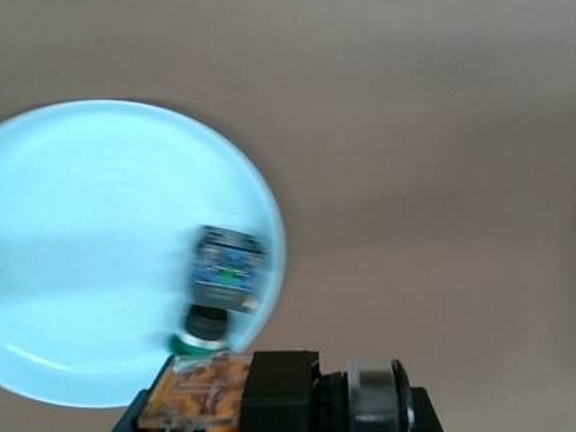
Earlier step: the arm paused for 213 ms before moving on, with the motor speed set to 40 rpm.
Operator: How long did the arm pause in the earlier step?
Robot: 213 ms
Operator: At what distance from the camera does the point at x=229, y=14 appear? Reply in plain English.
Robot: Looks like 0.286 m.
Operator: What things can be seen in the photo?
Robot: a plate, a small dark object with a blue panel, and a device at the bottom edge
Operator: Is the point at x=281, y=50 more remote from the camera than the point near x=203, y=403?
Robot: Yes.
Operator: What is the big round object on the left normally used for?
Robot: serving or holding food
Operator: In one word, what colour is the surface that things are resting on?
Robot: brown
